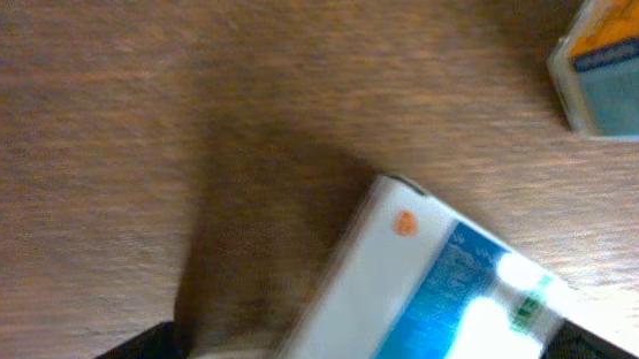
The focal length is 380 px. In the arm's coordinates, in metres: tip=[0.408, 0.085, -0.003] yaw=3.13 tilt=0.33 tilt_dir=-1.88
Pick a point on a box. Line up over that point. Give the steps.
Box: at (430, 323)
Spot straight below the gripper: (362, 340)
Gap right in the image ≈ 0.014 m
Gap up in the image ≈ 0.009 m
Image right, in the arm's axes = (cos(yaw), sin(yaw)) = (cos(3.13), sin(3.13)) = (-1.000, 0.012)
Image up, in the arm's axes = (-sin(yaw), cos(yaw)) = (-0.012, -1.000)
Move = gap right * image right + gap up * image up = 0.014 * (-1.000, 0.012) + 0.009 * (-0.012, -1.000) = (-0.014, -0.009) m
New position = tip + move = (0.408, 0.085) + (-0.014, -0.009) = (0.394, 0.076) m
Length of the move = sqrt((-0.014)^2 + (-0.009)^2) = 0.017 m
Lined up to begin with (within 0.02 m)? 0.017 < 0.02, so yes
